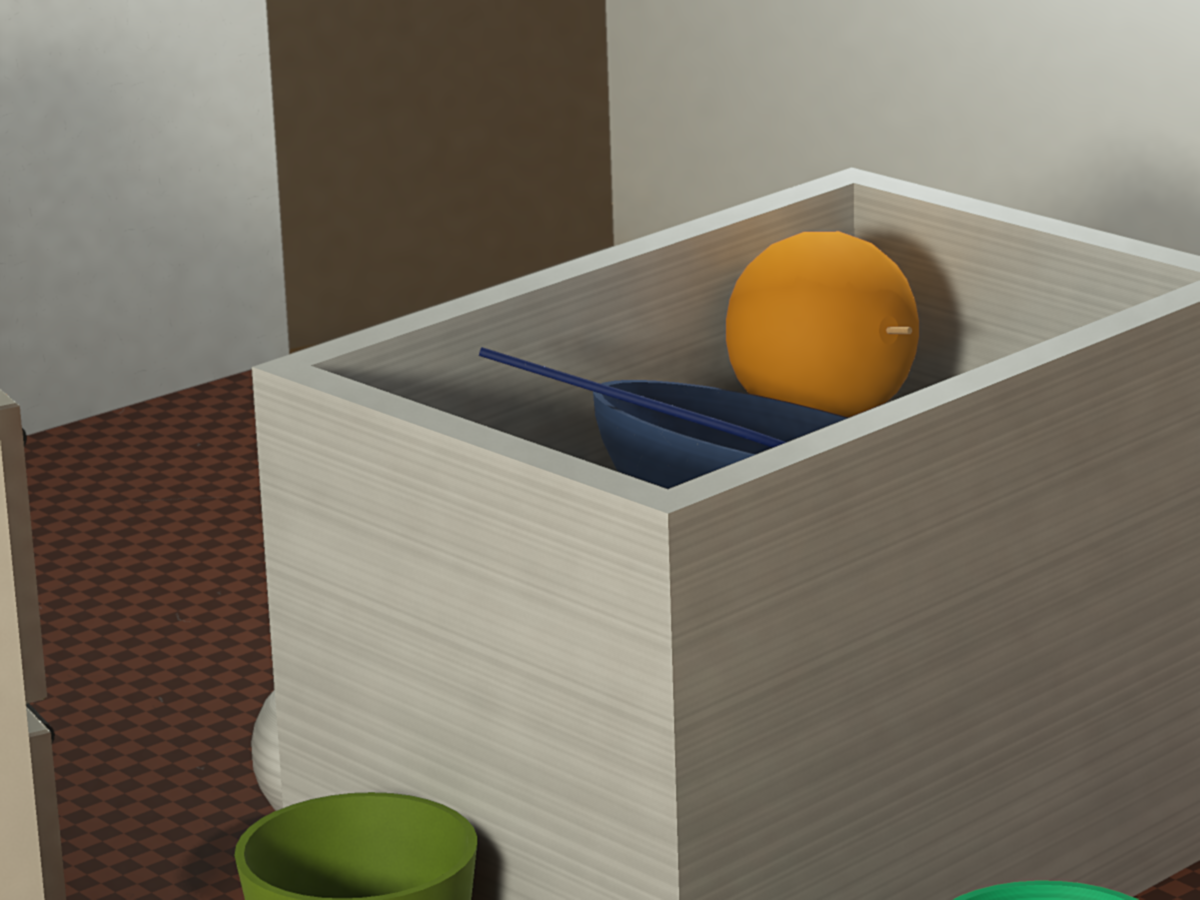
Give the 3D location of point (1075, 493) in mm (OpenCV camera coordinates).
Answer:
(162, 15, 1311)

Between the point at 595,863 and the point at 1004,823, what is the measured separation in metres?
0.165

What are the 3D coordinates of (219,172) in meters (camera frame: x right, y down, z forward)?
(-0.189, -0.138, 1.910)

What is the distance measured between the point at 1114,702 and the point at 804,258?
0.197 meters

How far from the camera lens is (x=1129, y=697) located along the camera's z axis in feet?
4.468

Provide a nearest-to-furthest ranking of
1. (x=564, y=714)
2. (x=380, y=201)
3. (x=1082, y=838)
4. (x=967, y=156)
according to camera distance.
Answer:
(x=564, y=714) < (x=1082, y=838) < (x=967, y=156) < (x=380, y=201)

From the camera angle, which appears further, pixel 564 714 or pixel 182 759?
pixel 182 759

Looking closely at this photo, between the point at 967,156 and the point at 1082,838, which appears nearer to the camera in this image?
the point at 1082,838

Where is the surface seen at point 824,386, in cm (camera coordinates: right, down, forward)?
(8.2, -2.3, 139.7)

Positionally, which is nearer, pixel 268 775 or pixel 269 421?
pixel 269 421

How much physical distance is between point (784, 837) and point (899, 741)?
0.189 feet

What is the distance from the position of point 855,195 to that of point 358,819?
0.337m

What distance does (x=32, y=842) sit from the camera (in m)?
1.283

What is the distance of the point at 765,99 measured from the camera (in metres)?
1.988

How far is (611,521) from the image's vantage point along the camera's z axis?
1188 mm

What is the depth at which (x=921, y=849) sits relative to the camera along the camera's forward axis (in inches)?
51.10

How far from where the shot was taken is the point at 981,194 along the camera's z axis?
1.880 metres

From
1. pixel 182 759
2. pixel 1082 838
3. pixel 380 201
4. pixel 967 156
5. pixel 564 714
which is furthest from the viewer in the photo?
pixel 380 201

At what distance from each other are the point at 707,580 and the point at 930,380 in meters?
0.310

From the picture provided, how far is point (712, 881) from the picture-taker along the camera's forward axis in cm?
122.5

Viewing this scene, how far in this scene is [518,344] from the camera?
1.371 metres

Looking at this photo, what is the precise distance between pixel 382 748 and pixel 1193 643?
0.298 m

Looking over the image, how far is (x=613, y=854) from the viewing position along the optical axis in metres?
1.233
